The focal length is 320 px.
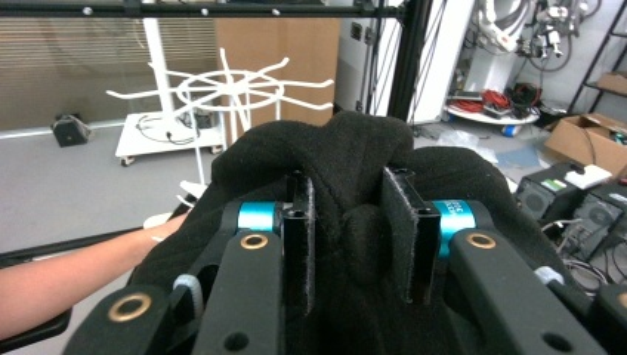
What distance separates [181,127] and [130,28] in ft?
2.55

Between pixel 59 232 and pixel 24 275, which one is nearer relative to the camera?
pixel 24 275

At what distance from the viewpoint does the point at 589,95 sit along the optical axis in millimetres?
2640

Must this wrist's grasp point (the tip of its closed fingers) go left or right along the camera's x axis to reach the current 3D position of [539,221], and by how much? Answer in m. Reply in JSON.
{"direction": "right", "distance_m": 1.039}

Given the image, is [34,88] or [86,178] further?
[34,88]

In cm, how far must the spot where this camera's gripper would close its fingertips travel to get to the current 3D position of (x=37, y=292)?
58.4

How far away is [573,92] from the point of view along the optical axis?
2.77 metres

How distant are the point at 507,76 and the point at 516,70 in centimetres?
25.4

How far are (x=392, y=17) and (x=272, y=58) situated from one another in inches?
30.63

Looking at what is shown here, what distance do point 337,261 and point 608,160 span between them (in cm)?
270.3

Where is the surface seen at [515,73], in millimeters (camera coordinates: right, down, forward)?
(1922, -988, 3035)

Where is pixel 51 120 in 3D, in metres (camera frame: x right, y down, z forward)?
(-1.881, -0.405, 2.286)

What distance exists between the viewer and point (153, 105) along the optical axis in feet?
8.06

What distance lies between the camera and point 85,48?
2.16 m

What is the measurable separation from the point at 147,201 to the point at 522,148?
106.51 inches

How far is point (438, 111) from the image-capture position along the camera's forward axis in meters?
2.70

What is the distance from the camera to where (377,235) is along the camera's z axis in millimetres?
95

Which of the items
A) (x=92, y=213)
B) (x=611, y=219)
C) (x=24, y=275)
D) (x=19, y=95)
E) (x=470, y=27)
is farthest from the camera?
(x=470, y=27)

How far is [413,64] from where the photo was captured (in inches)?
54.88

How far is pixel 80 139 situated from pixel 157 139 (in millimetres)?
578

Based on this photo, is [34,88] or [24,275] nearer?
[24,275]

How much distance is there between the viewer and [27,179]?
183.4 cm

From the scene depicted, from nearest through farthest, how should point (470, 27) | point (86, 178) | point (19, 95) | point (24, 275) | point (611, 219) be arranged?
point (24, 275) → point (611, 219) → point (86, 178) → point (19, 95) → point (470, 27)

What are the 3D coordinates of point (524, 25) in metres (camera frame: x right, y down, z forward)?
(1.759, -1.261, 2.659)

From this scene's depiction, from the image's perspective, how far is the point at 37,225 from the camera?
1540 mm

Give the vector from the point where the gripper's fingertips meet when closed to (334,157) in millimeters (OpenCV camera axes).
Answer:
(-1, -14, 3)

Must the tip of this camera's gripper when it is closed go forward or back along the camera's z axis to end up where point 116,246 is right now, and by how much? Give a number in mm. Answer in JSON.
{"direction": "forward", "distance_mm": 420}
